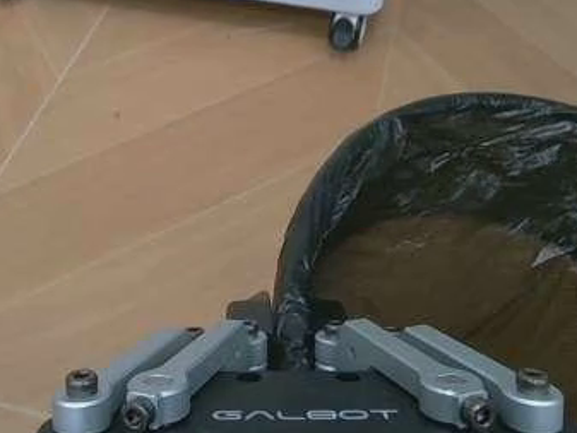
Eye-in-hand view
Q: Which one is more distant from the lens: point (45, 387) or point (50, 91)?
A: Point (50, 91)
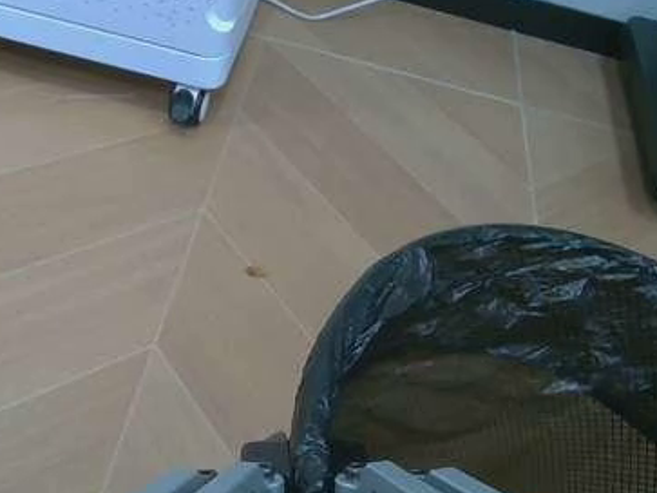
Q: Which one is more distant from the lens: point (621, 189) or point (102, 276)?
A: Point (621, 189)
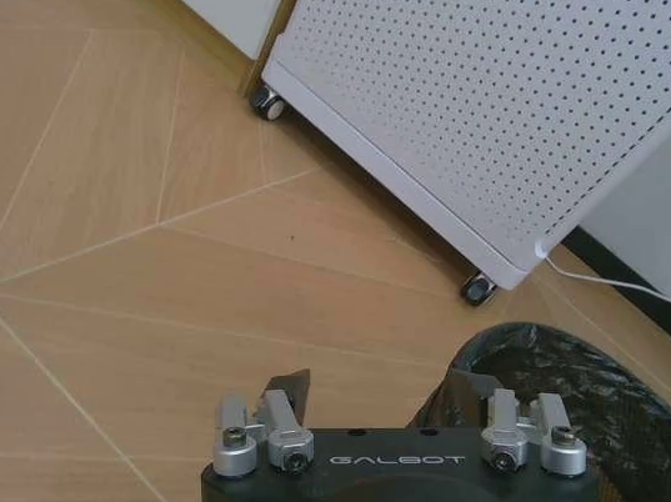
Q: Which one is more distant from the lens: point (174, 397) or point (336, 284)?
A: Point (336, 284)
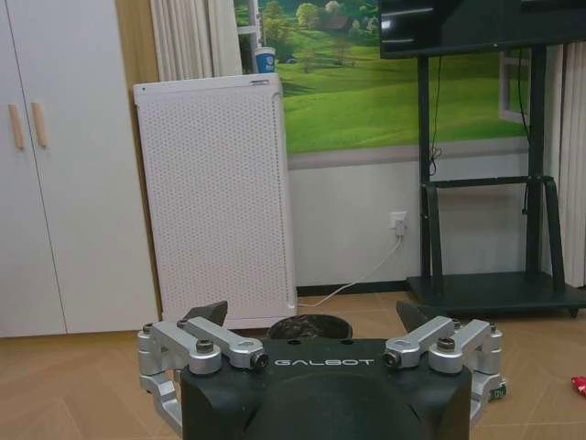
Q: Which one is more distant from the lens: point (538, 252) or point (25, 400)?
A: Point (538, 252)
